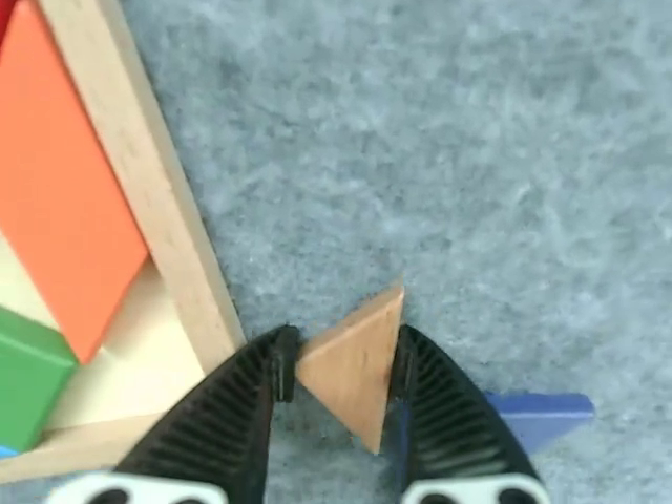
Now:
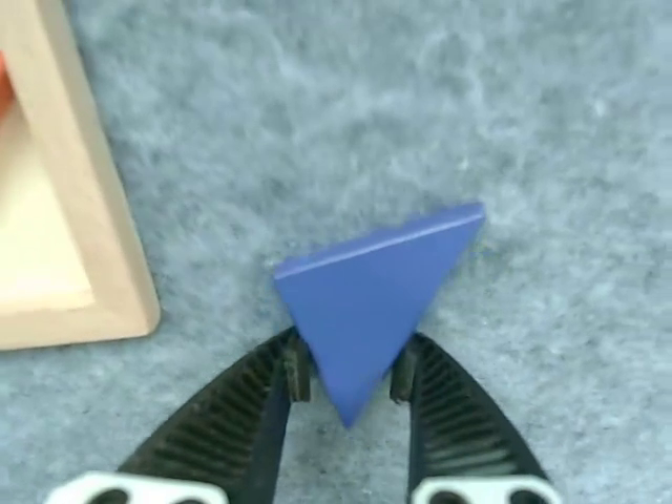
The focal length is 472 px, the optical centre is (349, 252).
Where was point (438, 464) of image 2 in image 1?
on the gripper
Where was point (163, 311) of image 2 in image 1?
hidden
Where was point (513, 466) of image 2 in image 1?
on the gripper
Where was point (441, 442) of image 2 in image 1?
on the gripper
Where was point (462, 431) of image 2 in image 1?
on the gripper
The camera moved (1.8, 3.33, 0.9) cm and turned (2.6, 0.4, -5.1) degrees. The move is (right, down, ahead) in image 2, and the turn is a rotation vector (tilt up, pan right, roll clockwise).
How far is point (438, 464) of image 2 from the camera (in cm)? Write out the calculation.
Match in image 1: it moves with the camera, so can't triangulate
Depth by eye: about 8.3 cm
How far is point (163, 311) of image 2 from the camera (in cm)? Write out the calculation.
Match in image 1: hidden, so can't triangulate
Depth by eye: about 12.5 cm
